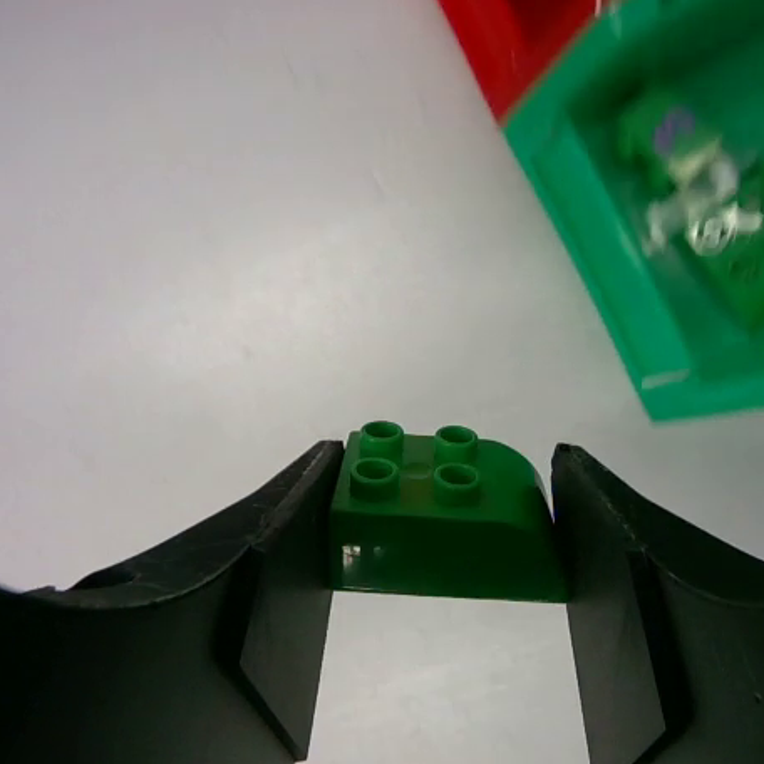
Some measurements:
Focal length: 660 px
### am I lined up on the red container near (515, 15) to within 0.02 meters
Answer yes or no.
no

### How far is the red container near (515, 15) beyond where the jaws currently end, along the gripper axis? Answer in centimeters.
13.7 centimeters

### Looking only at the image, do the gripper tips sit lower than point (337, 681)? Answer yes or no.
no

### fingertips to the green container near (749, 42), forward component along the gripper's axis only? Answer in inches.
5.9 inches

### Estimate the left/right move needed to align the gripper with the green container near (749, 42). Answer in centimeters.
right: 10.2 centimeters

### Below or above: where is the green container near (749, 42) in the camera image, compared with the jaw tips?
above

